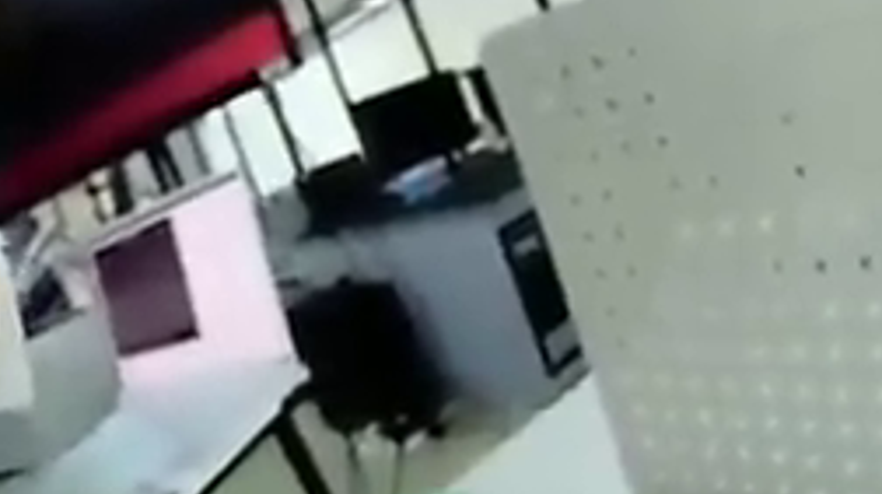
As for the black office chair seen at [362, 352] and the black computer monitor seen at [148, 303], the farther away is the black office chair.
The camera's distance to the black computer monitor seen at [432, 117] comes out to 123 in.
